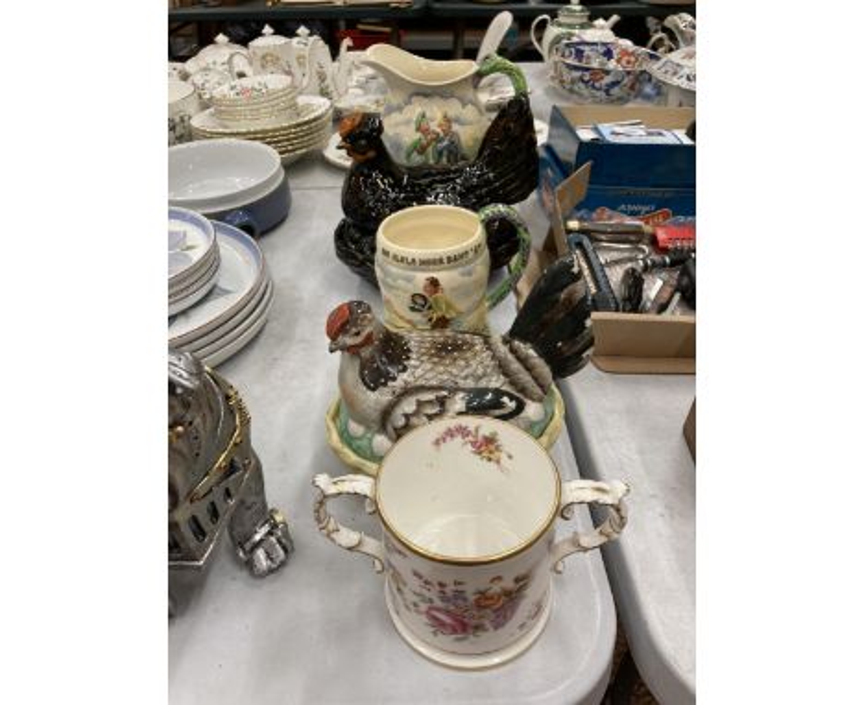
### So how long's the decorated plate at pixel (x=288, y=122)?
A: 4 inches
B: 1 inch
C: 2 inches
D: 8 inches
D: 8 inches

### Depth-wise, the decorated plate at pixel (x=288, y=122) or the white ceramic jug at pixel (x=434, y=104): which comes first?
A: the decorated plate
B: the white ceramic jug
B: the white ceramic jug

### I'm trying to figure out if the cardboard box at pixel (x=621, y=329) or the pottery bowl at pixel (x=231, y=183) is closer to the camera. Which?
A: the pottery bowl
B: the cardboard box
B: the cardboard box

